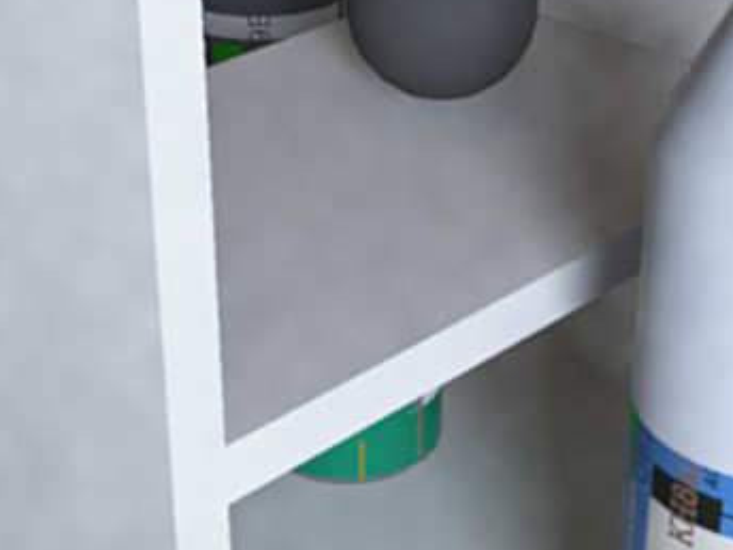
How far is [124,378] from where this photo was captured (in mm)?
467

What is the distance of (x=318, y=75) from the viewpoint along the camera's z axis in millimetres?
697

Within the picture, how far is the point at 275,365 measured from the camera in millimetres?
515

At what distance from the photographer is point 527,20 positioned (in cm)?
65.1

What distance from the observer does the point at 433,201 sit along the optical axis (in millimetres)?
605

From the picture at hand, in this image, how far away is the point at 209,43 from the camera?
3.018 feet

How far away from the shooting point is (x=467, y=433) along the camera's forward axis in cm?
76.0

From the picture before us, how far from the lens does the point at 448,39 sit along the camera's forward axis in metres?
0.638
